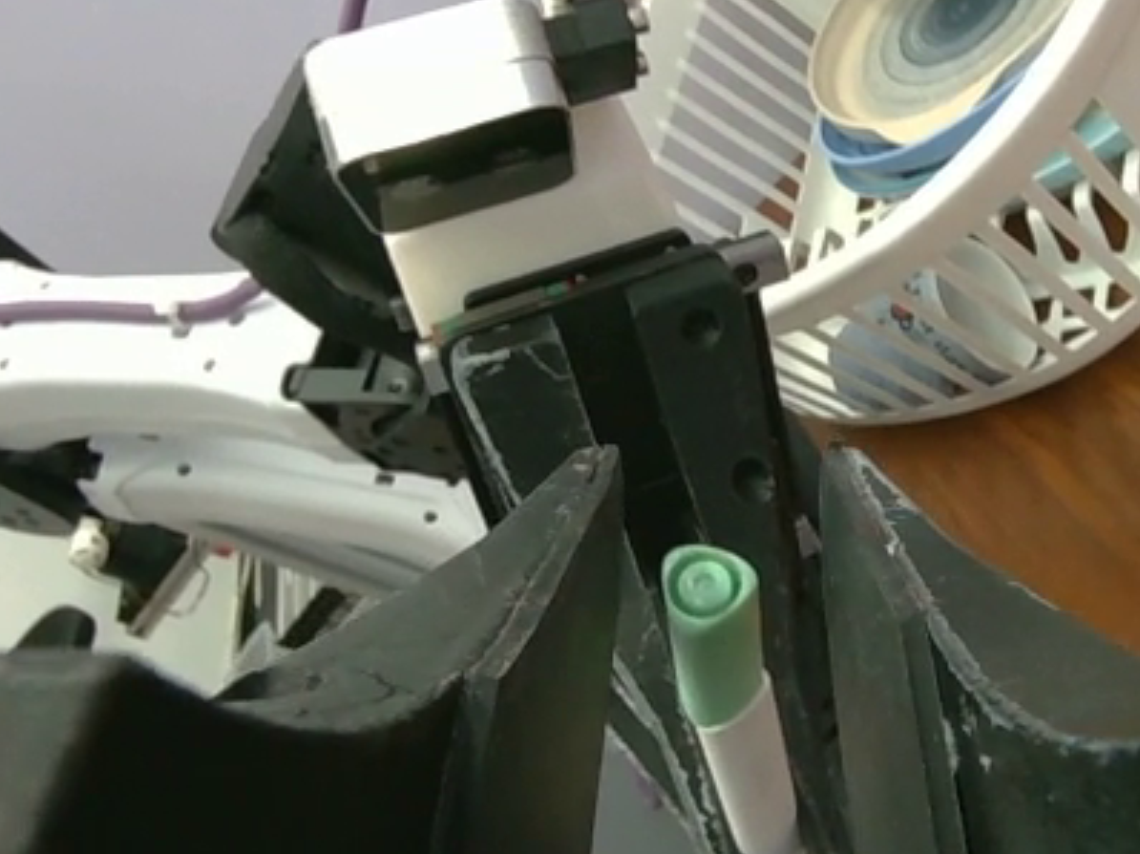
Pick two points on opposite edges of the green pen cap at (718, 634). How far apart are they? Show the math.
Actual span ≈ 1.1 cm
Opposite edges: (671, 638), (760, 632)
Span in pixels = √((760 − 671)² + (638 − 632)²) = 89 px
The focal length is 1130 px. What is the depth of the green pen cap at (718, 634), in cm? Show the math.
Depth = focal length × actual span ÷ span in pixels = 1130 × 1.1 ÷ 89 = 14.0 cm
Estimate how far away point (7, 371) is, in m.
0.408
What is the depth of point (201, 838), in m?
0.038
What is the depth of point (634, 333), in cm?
22.7
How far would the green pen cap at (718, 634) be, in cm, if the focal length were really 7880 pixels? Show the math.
Depth = focal length × actual span ÷ span in pixels = 7880 × 1.1 ÷ 89 = 97.4 cm
